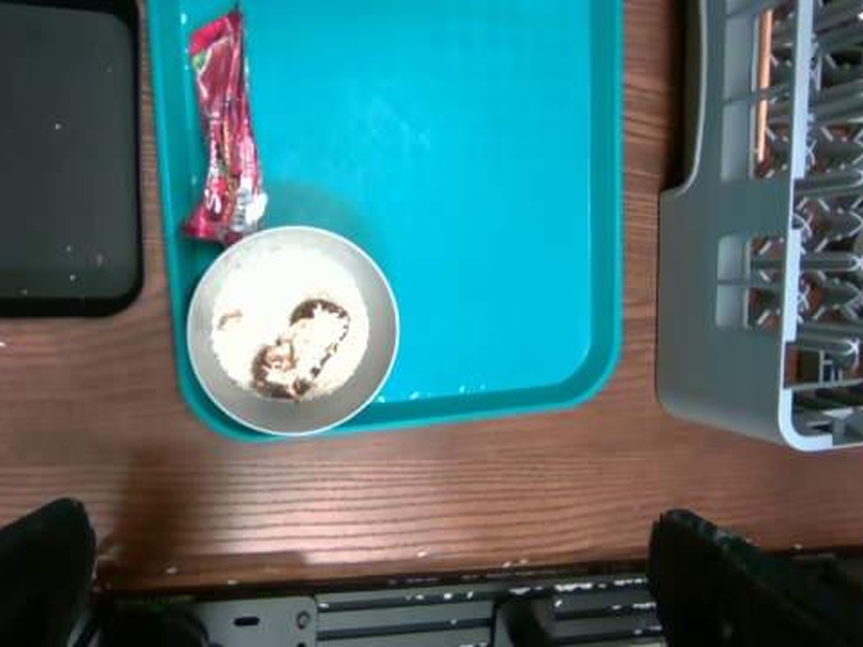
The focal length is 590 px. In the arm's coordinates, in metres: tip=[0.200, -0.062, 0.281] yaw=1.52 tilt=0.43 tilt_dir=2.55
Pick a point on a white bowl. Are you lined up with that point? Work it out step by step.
White bowl: pixel (274, 416)
Spot straight below the gripper: (270, 342)
Offset right in the image ≈ 0.001 m
Offset up in the image ≈ -0.043 m
Image right, in the arm's axes = (cos(yaw), sin(yaw)) = (cos(1.52), sin(1.52)) = (0.051, 0.999)
Image up, in the arm's axes = (-sin(yaw), cos(yaw)) = (-0.999, 0.051)
Move = offset right × image right + offset up × image up = 0.001 × (0.051, 0.999) + (-0.043) × (-0.999, 0.051) = (0.043, -0.001) m
Goal = tip + move = (0.200, -0.062) + (0.043, -0.001) = (0.243, -0.063) m
Distance to move = √(0.043² + (-0.001)²) = 0.043 m
Lined up (within 0.02 m)? 0.043 ≥ 0.02, so no
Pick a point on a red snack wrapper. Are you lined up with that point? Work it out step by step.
Red snack wrapper: pixel (225, 216)
Spot straight below the gripper: (270, 342)
Offset right in the image ≈ -0.026 m
Offset up in the image ≈ 0.073 m
Image right, in the arm's axes = (cos(yaw), sin(yaw)) = (cos(1.52), sin(1.52)) = (0.051, 0.999)
Image up, in the arm's axes = (-sin(yaw), cos(yaw)) = (-0.999, 0.051)
Move = offset right × image right + offset up × image up = -0.026 × (0.051, 0.999) + 0.073 × (-0.999, 0.051) = (-0.074, -0.022) m
Goal = tip + move = (0.200, -0.062) + (-0.074, -0.022) = (0.126, -0.084) m
Distance to move = √((-0.074)² + (-0.022)²) = 0.077 m
Lined up (within 0.02 m)? 0.077 ≥ 0.02, so no
